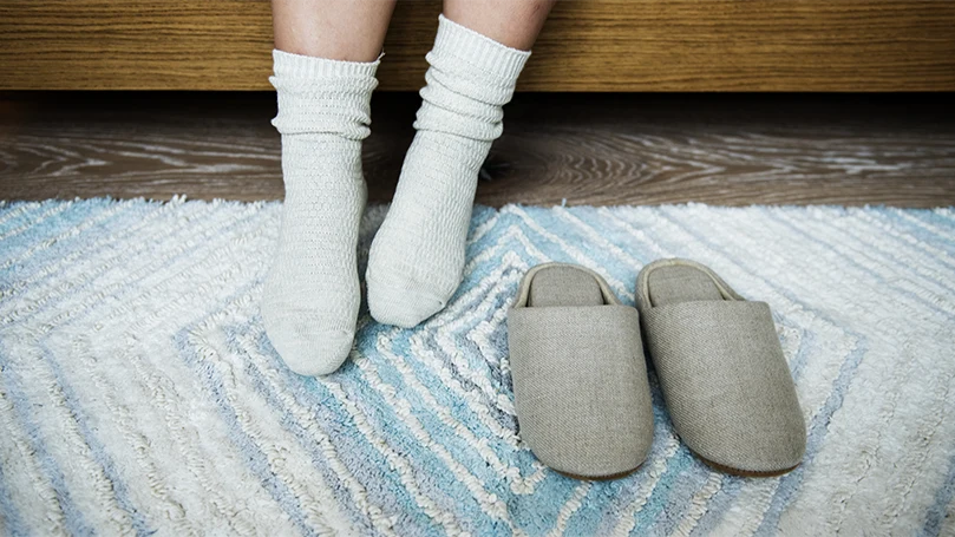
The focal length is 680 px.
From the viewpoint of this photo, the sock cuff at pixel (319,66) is fifty-three centimetres away.
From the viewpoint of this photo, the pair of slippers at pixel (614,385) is forty-eight centimetres away.
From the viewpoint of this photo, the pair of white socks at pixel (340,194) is fifty-seven centimetres away.
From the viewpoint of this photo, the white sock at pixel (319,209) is fifty-six centimetres away.
